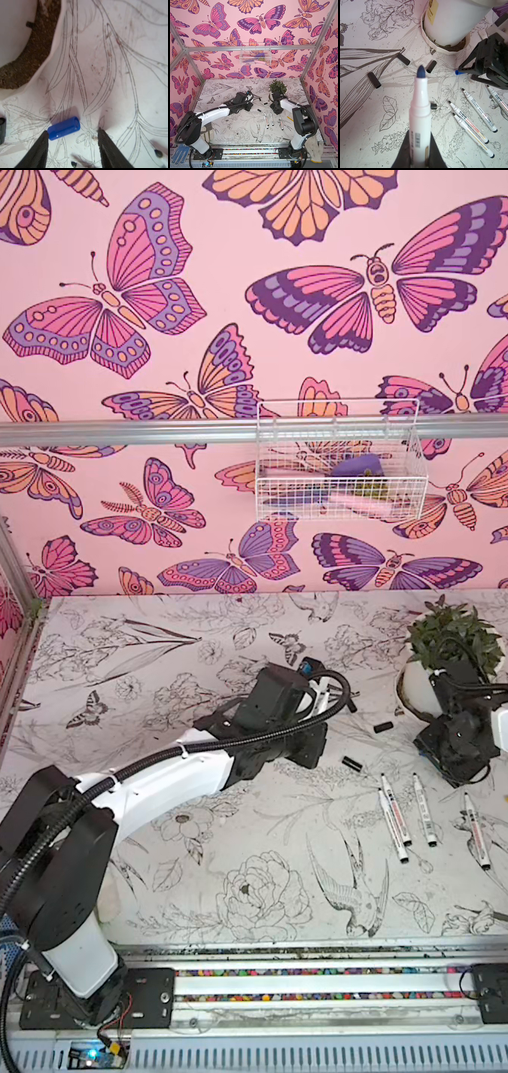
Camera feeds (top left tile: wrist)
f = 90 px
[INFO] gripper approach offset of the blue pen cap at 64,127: 0.2 in
